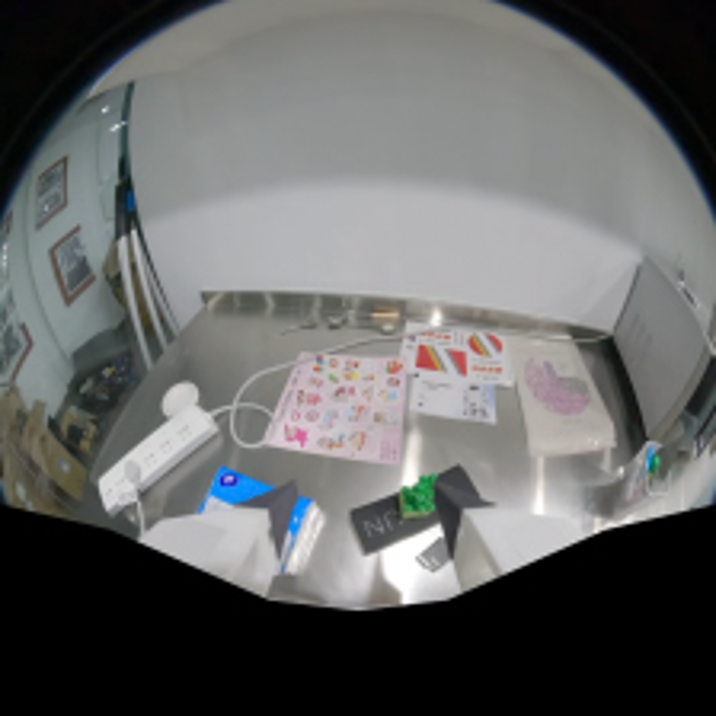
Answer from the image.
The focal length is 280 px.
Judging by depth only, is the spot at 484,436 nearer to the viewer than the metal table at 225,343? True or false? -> True
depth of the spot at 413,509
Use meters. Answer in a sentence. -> From where the picture was taken, the spot at 413,509 is about 0.269 meters away.
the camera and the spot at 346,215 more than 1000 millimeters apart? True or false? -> False
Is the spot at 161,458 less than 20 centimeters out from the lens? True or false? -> False
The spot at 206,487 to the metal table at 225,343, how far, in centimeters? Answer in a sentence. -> The distance of the spot at 206,487 from the metal table at 225,343 is about 34.5 centimeters.
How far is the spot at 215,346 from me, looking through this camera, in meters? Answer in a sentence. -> The estimated depth of the spot at 215,346 from the camera is 0.588 meters.
